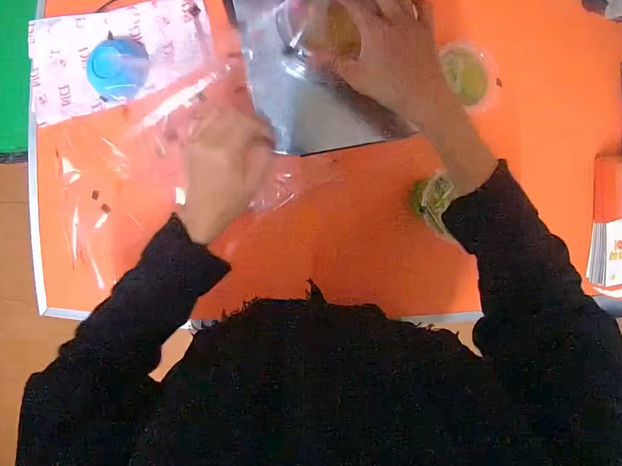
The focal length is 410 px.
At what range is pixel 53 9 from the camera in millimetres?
464

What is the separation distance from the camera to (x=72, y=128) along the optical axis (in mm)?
495

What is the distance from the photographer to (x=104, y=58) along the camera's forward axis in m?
0.484

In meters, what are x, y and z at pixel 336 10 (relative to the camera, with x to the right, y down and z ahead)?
(0.026, -0.190, 0.318)

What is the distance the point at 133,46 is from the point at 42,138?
190 millimetres

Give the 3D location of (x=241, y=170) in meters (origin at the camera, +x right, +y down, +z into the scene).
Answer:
(-0.059, -0.053, 0.346)

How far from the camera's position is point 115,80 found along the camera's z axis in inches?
19.40

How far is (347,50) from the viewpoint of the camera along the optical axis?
32.2 centimetres

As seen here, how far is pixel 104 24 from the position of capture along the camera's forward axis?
1.544 ft

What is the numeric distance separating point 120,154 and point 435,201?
416 millimetres

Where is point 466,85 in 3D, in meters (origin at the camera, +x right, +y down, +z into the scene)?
(0.195, -0.177, 0.460)

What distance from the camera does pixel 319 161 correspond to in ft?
1.824

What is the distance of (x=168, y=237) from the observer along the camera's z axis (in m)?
0.385

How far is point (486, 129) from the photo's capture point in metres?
0.599
